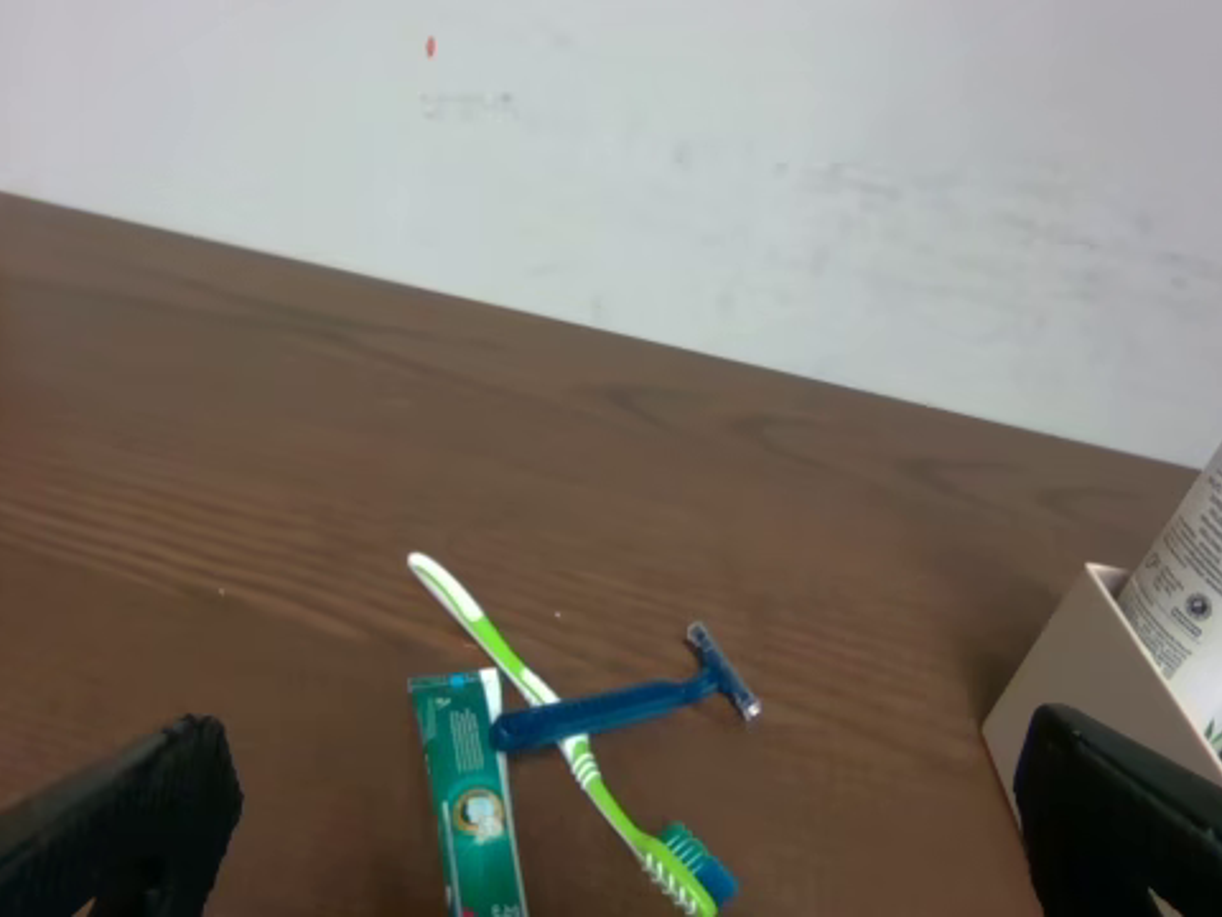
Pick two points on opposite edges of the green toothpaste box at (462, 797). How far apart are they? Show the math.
Actual size ~ 2.3 cm
Edges: (431, 802), (507, 792)
Size in the image = sqrt((507 - 431)**2 + (802 - 792)**2) = 77 px
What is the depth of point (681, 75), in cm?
52.2
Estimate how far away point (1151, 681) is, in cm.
25.0
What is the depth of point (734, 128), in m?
0.535
